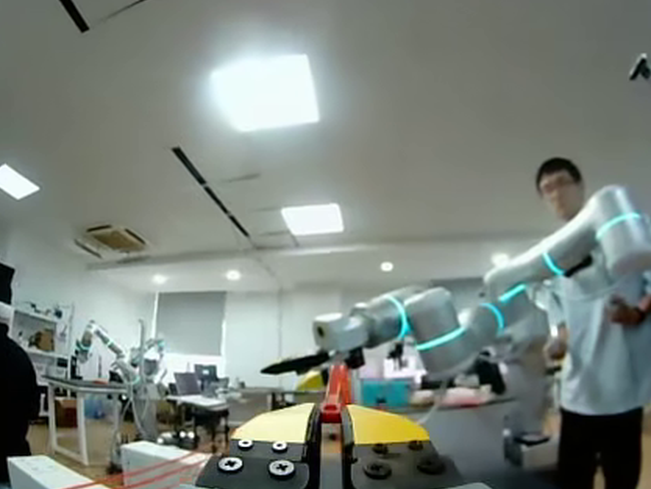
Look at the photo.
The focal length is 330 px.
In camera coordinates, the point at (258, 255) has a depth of 4.31 m.
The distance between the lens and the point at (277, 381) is 4.87 m.
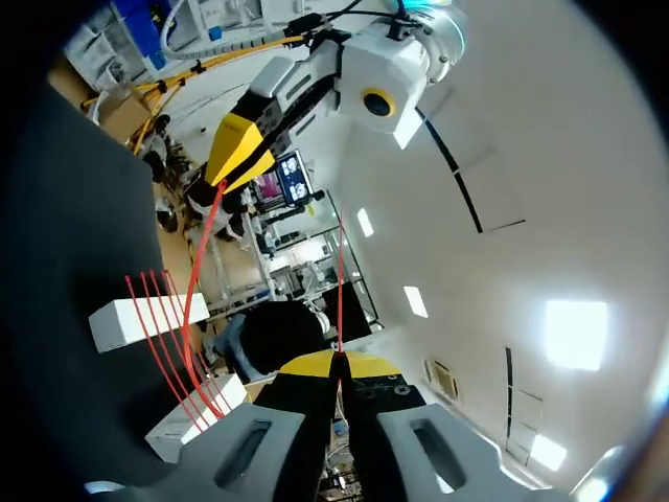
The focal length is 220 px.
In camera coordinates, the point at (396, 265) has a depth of 4.08 m.
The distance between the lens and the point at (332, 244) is 5.96 m.
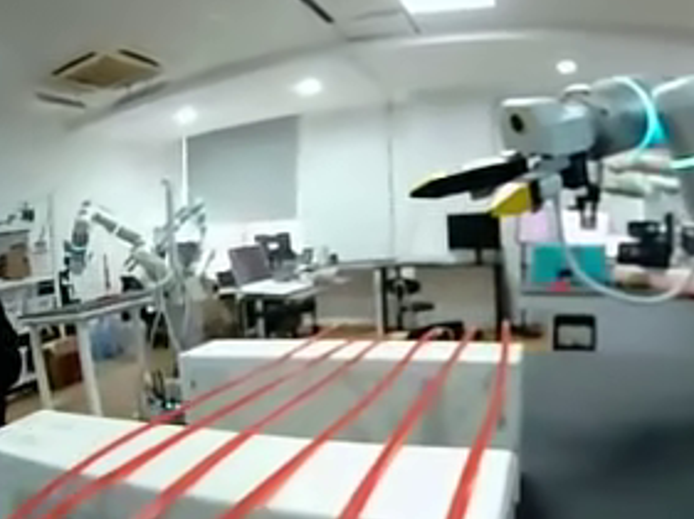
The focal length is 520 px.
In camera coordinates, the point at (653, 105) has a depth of 0.53 m.
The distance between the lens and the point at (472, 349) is 0.37 m.
